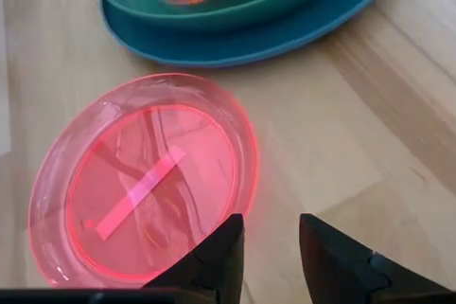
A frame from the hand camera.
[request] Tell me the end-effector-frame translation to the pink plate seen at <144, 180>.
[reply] Left 7.8 cm, down 2.1 cm, forward 9.2 cm.
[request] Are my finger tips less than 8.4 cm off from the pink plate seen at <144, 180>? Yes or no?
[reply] No.
